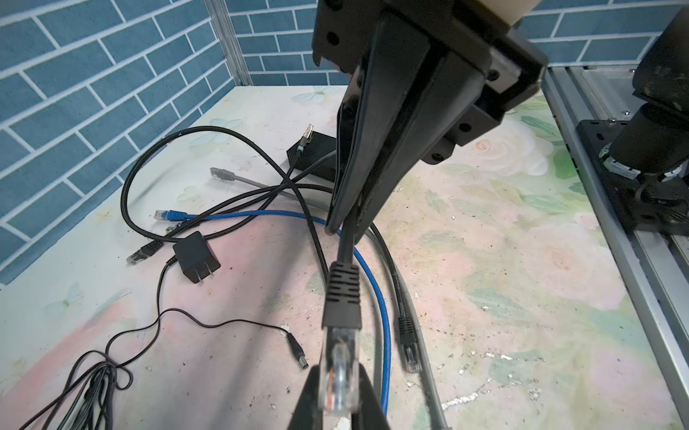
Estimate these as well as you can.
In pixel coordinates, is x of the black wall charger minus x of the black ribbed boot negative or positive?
negative
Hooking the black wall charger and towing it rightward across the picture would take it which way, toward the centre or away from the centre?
toward the centre
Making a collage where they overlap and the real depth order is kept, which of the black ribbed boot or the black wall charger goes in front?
the black ribbed boot
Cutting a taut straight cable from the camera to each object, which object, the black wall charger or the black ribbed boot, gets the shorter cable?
the black ribbed boot
